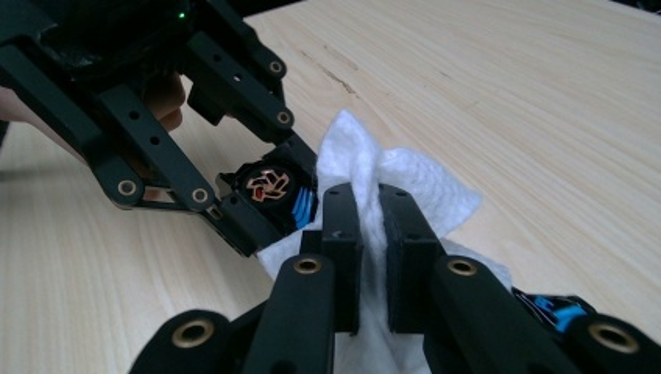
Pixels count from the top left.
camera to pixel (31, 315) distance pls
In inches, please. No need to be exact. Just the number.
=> 7
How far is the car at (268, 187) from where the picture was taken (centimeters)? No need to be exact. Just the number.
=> 13
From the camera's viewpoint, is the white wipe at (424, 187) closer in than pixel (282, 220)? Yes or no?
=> Yes
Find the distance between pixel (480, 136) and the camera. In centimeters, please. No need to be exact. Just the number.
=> 24
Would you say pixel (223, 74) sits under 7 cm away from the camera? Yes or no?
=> No
